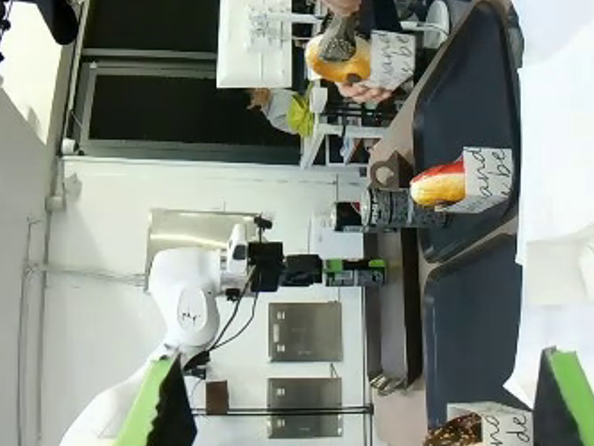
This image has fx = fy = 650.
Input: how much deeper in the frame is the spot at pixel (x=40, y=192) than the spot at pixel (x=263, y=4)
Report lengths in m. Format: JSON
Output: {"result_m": 0.53}
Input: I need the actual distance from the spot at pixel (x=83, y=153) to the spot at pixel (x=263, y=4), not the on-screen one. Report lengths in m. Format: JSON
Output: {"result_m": 1.59}
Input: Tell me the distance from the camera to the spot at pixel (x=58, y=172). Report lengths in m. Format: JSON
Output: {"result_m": 3.89}
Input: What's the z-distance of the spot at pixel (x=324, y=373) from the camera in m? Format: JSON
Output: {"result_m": 3.84}
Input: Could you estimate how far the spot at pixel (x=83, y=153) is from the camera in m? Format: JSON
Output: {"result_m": 3.96}
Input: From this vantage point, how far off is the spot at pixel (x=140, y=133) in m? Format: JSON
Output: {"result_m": 4.06}
